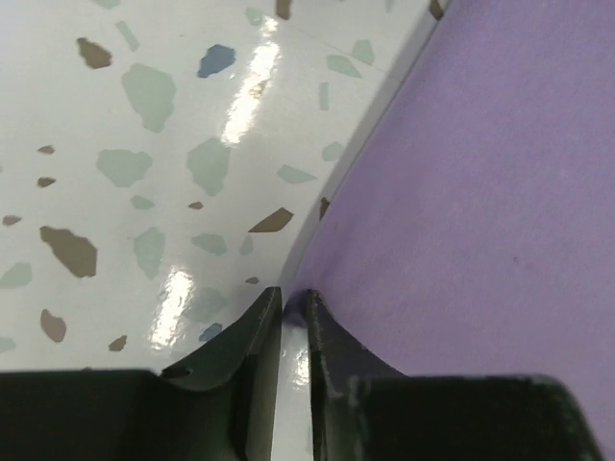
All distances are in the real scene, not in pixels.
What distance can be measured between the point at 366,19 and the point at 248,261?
0.106m

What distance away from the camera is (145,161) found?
142 mm

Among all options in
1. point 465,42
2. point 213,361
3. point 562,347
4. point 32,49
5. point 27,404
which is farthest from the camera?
point 562,347

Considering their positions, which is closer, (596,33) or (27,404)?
(27,404)

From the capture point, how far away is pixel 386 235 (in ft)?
0.544

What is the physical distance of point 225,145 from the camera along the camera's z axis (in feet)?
0.476

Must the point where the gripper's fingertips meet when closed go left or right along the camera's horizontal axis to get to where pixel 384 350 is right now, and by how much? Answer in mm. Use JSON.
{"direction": "right", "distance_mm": 42}

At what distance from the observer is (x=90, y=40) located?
0.132m

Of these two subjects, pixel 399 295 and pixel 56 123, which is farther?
pixel 399 295

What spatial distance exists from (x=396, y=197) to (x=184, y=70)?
0.098 m

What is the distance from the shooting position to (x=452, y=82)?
154 millimetres

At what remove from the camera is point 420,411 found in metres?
0.032

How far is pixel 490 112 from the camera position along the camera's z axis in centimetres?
16.0

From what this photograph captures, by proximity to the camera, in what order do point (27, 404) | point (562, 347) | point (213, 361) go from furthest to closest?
point (562, 347) → point (213, 361) → point (27, 404)

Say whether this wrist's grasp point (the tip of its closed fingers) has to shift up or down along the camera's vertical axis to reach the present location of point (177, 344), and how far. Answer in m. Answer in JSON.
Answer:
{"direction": "down", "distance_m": 0.022}

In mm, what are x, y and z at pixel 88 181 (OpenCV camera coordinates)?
(-85, -20, 140)

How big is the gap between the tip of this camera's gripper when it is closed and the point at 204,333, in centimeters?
4.3

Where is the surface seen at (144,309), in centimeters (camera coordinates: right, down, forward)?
(-6.9, 3.1, 15.2)

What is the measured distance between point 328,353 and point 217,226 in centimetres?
8.5

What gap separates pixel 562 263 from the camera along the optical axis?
18.1 centimetres

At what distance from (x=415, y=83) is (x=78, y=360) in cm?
17.9

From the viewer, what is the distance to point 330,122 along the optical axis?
5.88 inches

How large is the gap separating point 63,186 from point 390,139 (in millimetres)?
129

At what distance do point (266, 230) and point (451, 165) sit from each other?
3.32 inches

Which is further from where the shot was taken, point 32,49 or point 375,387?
point 32,49

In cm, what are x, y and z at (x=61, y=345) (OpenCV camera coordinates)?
(-10.2, 4.5, 15.0)

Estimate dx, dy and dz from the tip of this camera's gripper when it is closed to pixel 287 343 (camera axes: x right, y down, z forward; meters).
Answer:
(-0.003, 0.024, 0.017)
